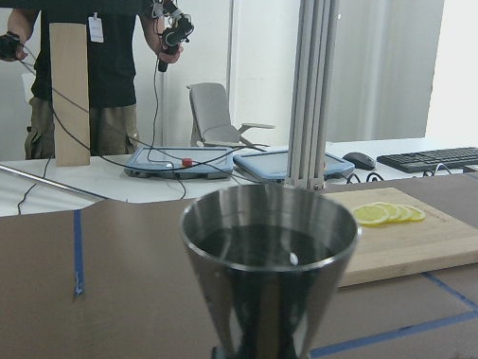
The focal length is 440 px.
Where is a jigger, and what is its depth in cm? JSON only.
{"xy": [270, 290], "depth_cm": 17.2}
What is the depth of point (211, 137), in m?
2.299
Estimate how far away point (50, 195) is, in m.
1.042
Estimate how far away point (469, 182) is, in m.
0.898
